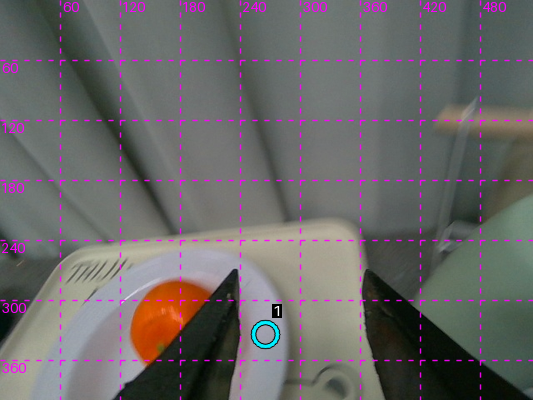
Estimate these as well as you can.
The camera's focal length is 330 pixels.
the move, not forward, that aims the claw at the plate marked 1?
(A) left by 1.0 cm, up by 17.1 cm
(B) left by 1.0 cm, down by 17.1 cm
B
